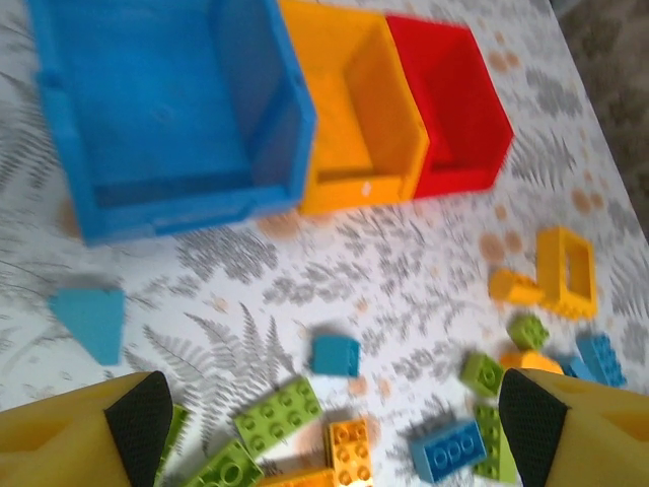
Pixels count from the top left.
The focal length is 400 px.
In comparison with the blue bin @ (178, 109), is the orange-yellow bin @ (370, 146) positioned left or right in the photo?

Right.

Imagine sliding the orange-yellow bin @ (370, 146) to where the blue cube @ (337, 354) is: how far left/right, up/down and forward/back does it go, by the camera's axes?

3.7cm left, 18.9cm down, 9.6cm back.

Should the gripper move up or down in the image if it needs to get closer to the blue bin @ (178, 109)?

Up.

